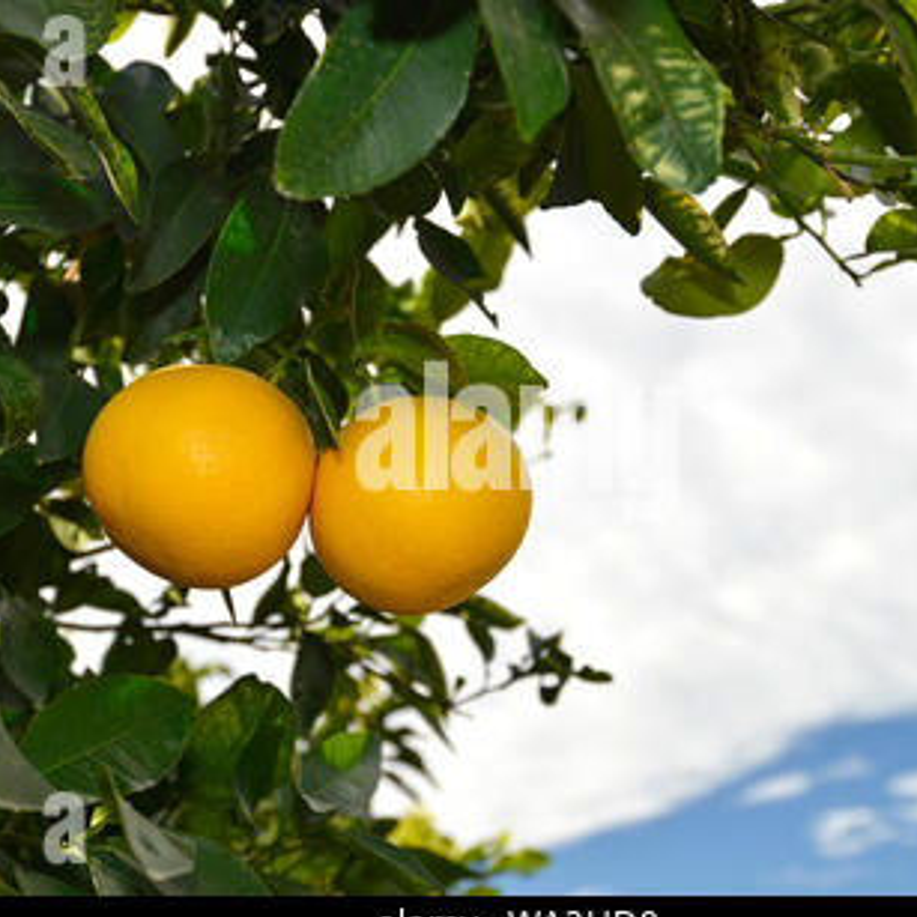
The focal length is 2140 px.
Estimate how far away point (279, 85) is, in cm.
96.8
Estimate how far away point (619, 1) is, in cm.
77.5
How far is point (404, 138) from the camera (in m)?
0.765
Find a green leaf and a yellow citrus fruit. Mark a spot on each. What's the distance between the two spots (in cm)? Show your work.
Green leaf: at (4, 198), depth ≈ 93.0 cm
Yellow citrus fruit: at (201, 473), depth ≈ 87.9 cm
Gap across the image ≈ 15.1 cm
Depth gap = 93.0 - 87.9 = 5.1 cm
Distance = sqrt(gap across the image^2 + depth gap^2) = sqrt(15.1^2 + 5.1^2) = 15.9 cm
